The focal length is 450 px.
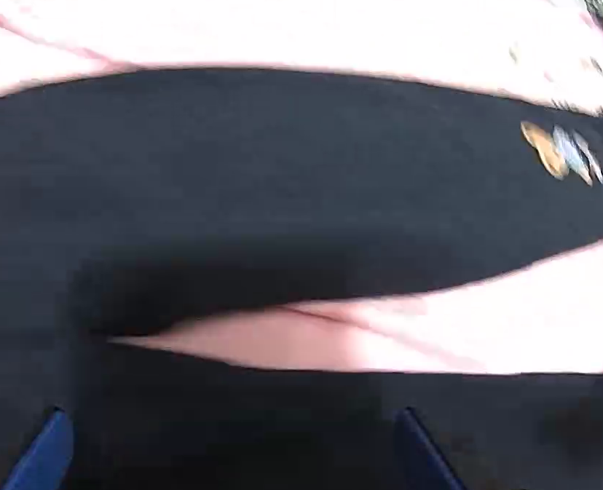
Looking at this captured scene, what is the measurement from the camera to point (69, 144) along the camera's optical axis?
6.26 inches

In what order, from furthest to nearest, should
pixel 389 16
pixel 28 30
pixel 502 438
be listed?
pixel 389 16
pixel 28 30
pixel 502 438

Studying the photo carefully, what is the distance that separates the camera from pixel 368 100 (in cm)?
23.9

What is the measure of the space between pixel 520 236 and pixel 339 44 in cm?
16.7

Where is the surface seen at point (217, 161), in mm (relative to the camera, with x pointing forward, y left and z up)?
(176, 33, 34)

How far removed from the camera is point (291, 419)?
13.6 cm

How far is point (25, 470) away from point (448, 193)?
0.661 feet

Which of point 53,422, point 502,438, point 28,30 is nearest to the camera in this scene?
point 53,422

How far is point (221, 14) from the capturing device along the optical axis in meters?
0.268

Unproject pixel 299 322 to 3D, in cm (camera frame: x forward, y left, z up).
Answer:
(16.5, 0.0, -2.9)

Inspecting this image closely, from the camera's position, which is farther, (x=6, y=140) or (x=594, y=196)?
(x=594, y=196)

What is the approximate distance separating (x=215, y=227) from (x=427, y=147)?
125 mm

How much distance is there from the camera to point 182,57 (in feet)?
0.776

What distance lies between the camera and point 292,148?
192mm

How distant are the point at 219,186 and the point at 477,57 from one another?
27.1 centimetres

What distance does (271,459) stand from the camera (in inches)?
5.00

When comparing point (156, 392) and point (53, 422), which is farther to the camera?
point (156, 392)

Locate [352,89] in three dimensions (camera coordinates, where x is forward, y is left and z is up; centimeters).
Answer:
(24.3, -3.0, 8.8)

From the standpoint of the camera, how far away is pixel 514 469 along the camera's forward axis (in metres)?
0.141

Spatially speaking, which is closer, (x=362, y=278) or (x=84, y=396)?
(x=84, y=396)

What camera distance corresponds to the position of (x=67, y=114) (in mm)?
164

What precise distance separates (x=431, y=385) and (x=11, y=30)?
0.313 metres

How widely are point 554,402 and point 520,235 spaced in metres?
0.086
